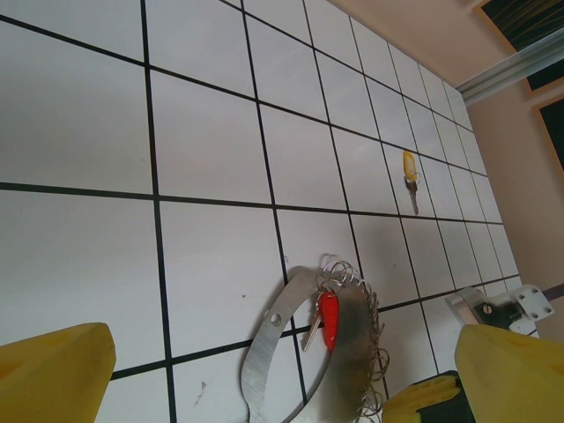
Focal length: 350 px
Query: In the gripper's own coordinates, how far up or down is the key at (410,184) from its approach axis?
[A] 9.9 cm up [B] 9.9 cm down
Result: B
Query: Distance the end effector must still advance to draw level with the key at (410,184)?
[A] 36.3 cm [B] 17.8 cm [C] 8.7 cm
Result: A
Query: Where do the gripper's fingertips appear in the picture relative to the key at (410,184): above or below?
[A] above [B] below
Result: B
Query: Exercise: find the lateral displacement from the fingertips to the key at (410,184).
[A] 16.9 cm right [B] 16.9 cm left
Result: A
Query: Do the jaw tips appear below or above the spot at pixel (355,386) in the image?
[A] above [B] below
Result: A
